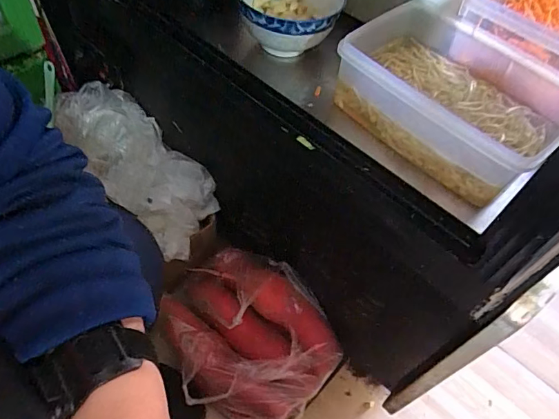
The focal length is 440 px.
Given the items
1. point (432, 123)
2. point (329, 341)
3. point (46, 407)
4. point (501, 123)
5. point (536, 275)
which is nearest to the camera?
point (46, 407)

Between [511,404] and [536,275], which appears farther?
[511,404]

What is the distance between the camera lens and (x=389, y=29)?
511mm

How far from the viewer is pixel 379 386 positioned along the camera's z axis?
72.6cm

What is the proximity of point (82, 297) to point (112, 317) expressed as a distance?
2.1 cm

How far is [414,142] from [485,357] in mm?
515

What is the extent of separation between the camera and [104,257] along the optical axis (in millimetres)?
263

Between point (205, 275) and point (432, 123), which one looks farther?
point (205, 275)

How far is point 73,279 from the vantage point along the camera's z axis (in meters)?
0.247

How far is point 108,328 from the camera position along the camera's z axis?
9.45 inches

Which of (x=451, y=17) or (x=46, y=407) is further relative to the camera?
(x=451, y=17)

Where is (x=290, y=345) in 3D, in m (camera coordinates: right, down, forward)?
(0.013, 0.197, 0.623)

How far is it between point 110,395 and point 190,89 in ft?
1.467

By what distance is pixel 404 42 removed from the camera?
0.528 metres

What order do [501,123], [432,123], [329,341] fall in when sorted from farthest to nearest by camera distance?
[329,341], [501,123], [432,123]

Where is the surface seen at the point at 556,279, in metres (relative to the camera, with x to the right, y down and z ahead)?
(0.520, 0.136, 0.849)

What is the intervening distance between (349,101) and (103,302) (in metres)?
0.346

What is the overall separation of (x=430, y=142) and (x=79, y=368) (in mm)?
357

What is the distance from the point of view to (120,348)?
236 mm

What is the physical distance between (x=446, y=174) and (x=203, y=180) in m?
0.367

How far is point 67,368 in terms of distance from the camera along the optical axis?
0.228 metres

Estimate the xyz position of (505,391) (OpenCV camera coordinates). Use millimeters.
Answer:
(383, 313, 755)

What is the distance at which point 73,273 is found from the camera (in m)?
0.248
